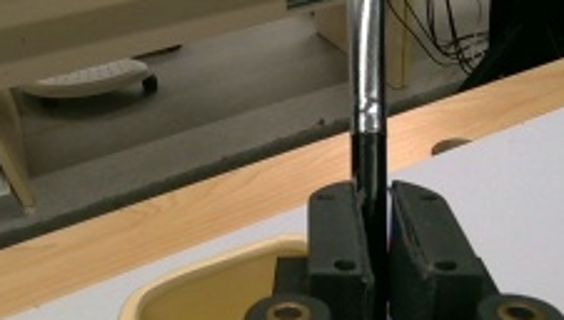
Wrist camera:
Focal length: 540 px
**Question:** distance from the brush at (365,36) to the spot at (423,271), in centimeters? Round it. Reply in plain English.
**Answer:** The brush at (365,36) and the spot at (423,271) sit about 5 cm from each other.

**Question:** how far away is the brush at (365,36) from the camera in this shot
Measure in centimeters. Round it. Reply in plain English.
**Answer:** The brush at (365,36) lies at roughly 11 cm from the camera.

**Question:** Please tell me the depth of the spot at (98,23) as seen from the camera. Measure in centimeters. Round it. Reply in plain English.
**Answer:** The distance between the lens and the spot at (98,23) is 131 cm.

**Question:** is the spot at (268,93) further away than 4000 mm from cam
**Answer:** No.

